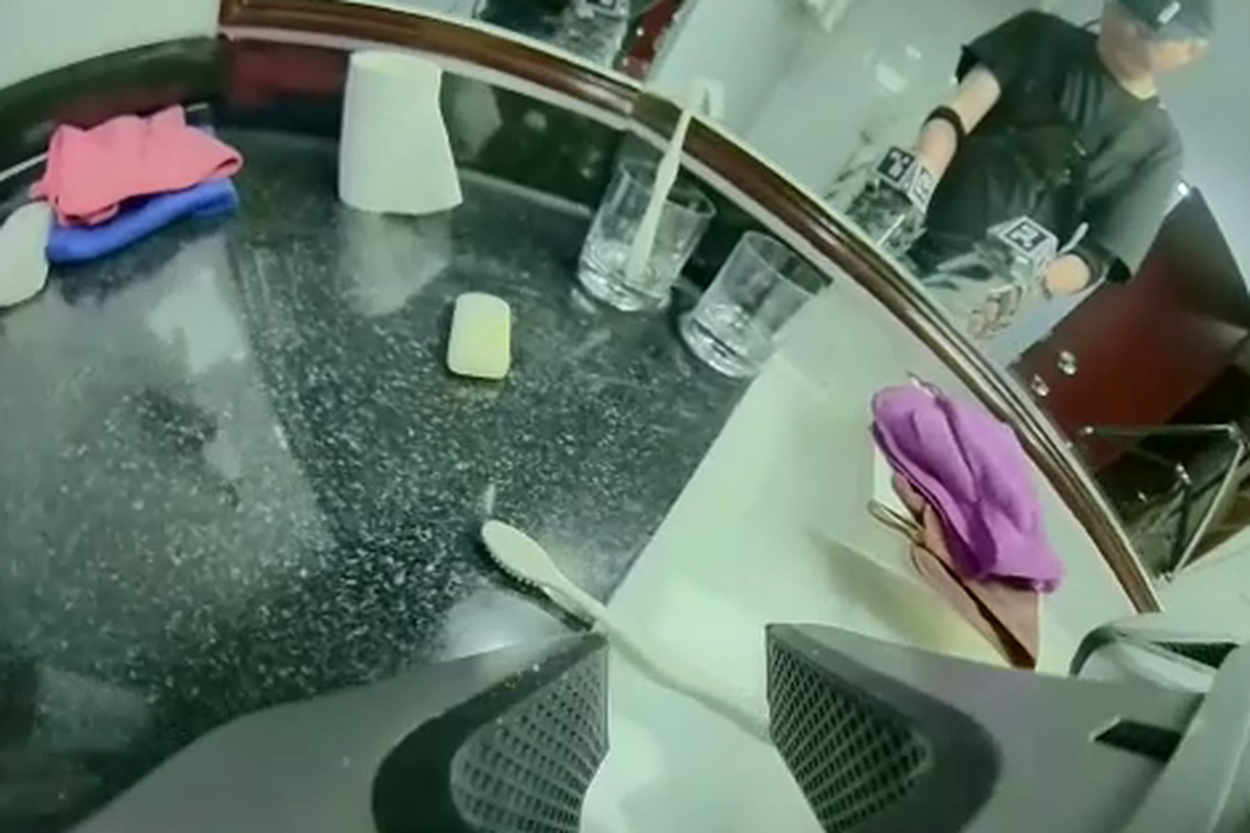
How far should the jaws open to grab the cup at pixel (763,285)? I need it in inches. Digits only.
2.3
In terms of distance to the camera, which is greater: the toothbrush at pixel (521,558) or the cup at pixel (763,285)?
cup
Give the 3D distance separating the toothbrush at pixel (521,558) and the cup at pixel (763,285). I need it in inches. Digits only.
8.8
